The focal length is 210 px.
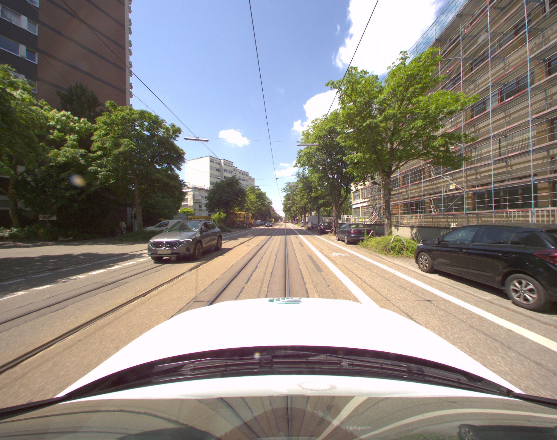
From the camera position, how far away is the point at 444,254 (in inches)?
213

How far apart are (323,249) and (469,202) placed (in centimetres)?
1895

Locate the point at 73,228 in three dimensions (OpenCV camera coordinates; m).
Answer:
(-17.32, 0.79, 17.27)

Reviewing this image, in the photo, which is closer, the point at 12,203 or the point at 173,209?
the point at 12,203

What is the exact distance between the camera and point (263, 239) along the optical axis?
17558mm

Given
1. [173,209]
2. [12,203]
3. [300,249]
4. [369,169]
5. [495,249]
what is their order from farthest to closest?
[173,209] > [12,203] > [369,169] > [300,249] > [495,249]

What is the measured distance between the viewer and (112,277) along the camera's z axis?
5.87m

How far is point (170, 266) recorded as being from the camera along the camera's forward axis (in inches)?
281

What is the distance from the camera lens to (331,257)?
335 inches

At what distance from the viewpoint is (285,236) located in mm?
20173

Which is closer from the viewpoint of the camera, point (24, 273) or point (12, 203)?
point (24, 273)

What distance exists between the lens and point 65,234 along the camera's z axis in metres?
16.9

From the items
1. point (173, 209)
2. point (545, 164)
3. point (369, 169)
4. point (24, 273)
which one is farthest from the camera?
point (173, 209)

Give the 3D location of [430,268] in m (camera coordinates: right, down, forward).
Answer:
(4.26, 1.40, 6.00)

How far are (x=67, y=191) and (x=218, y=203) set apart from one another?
86.3 feet

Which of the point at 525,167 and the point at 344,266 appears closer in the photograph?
the point at 344,266

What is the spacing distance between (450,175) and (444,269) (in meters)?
21.3

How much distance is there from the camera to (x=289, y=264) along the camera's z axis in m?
7.33

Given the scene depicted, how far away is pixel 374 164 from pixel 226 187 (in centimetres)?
3673

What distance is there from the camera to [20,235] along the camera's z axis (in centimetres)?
1583

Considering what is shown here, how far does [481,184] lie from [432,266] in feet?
65.3

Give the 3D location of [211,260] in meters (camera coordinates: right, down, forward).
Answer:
(-2.86, 1.65, 8.36)

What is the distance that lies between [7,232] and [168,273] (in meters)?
20.1
